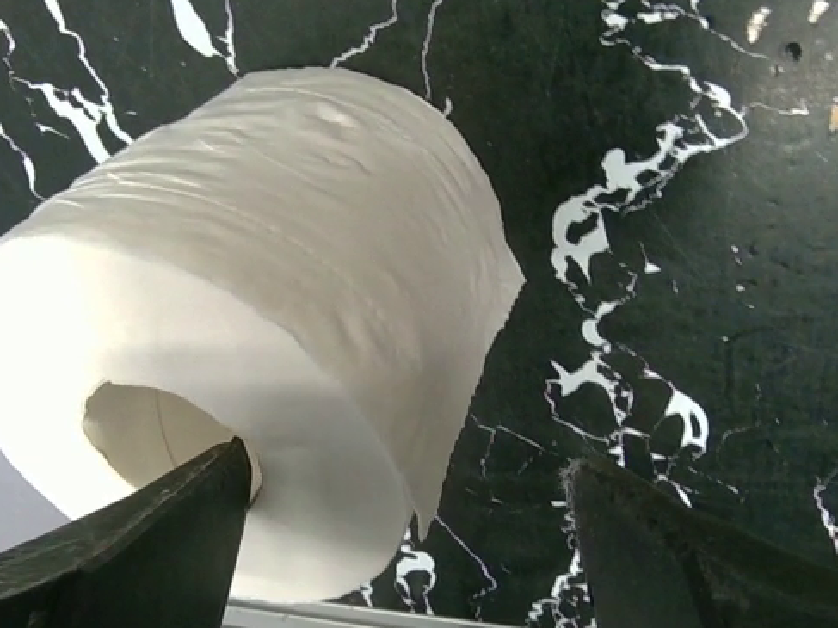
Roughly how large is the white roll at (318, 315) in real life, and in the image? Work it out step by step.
Real size ≈ 13.9 cm
Edges: (46, 497), (495, 198)
Apparent size = √((495 - 46)² + (497 - 198)²) = 539 px
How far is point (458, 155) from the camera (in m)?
0.18
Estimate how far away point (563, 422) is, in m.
0.24
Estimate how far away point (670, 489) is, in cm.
24.2
